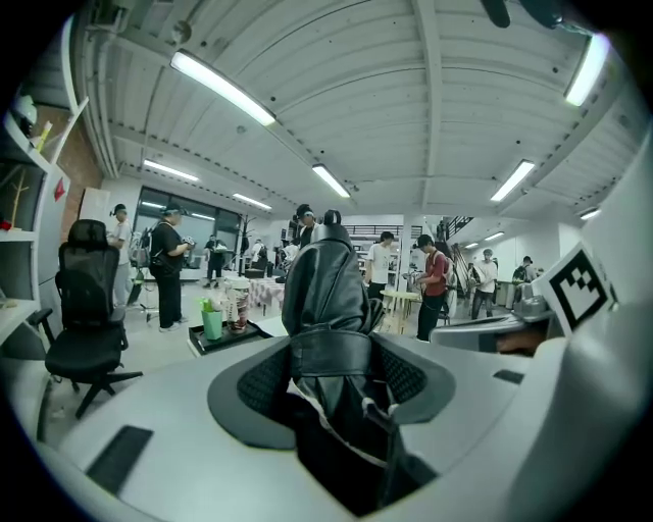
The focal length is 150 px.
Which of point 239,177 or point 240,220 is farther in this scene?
point 240,220

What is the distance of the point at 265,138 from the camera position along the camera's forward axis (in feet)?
6.49

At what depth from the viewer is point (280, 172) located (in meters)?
3.04

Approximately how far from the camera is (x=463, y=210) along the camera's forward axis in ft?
10.05

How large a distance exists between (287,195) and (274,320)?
168.07 inches

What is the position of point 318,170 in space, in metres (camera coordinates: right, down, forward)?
(-0.156, -1.434, 2.276)

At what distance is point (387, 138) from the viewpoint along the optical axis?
1769 millimetres

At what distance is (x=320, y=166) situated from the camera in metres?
2.17

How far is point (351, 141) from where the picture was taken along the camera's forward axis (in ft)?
6.42

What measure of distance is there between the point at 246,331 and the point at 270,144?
281.9cm

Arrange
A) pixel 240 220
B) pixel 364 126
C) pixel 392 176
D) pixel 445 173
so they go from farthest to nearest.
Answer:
pixel 240 220
pixel 392 176
pixel 445 173
pixel 364 126

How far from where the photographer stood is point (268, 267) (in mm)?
1944

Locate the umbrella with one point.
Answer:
[323,295]

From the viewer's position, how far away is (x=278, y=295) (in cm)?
129.6

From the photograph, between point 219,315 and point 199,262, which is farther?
point 199,262

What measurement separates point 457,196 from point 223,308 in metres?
4.35

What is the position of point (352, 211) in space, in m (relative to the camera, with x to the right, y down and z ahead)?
(0.746, -1.495, 4.632)

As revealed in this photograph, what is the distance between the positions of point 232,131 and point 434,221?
6.86 metres
